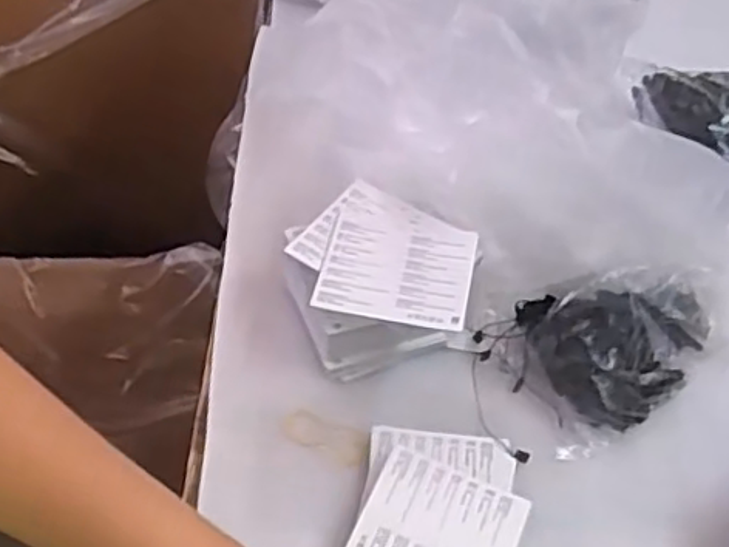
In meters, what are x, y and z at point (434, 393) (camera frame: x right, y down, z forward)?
(0.048, 0.081, 0.606)

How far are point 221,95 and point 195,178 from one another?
0.176 m

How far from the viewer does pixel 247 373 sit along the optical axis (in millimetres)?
620

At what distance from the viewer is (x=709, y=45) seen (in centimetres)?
112.9

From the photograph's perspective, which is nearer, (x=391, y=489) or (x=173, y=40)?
(x=391, y=489)

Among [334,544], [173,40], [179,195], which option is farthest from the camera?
[179,195]

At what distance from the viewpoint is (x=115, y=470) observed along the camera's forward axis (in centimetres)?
37.5

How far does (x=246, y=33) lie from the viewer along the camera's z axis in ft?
4.034

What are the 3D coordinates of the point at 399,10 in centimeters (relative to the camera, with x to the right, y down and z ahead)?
(2.7, -20.8, 69.3)

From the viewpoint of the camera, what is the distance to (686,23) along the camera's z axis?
111.7cm

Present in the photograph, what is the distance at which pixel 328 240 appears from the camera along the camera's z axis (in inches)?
24.31

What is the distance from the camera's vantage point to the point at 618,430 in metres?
0.599

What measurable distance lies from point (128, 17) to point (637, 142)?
863mm

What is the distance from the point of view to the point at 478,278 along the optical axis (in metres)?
0.644

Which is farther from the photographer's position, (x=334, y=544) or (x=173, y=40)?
(x=173, y=40)

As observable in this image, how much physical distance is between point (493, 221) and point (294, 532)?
25.8 cm

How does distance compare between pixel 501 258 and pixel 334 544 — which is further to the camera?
pixel 501 258

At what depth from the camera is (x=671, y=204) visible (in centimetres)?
61.0

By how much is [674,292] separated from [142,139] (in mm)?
1011

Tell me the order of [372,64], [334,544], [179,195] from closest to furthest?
[334,544] < [372,64] < [179,195]

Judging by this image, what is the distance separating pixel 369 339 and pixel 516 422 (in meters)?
0.113

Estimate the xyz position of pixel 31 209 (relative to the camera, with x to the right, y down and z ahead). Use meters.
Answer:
(-0.567, -0.110, 1.482)

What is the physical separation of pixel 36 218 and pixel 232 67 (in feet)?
1.569
